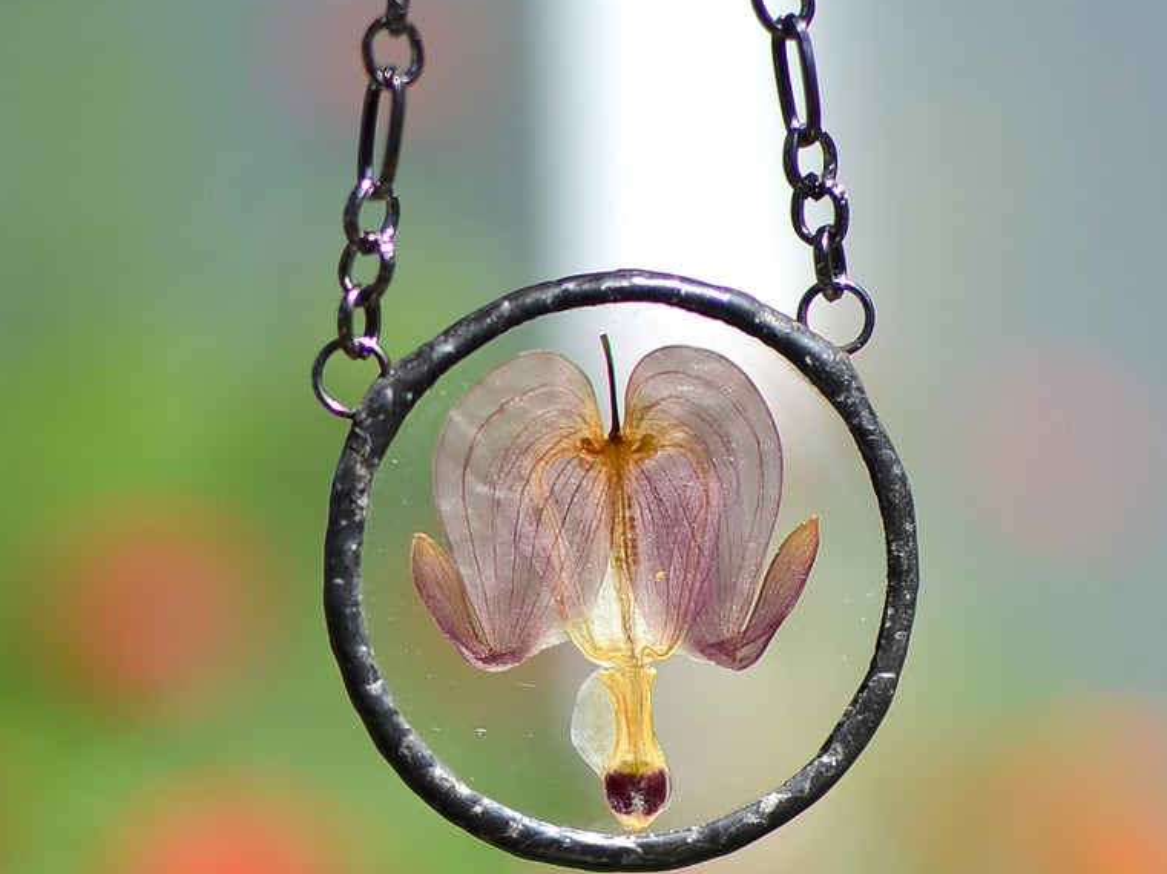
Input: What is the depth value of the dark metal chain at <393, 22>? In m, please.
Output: roughly 0.217 m
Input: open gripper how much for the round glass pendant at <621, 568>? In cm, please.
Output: roughly 3.2 cm
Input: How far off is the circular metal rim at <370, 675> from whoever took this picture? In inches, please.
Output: roughly 8.7 in
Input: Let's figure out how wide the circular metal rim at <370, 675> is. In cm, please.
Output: roughly 3.2 cm
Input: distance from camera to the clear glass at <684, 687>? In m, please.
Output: roughly 0.223 m
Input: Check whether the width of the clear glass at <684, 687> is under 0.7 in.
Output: no
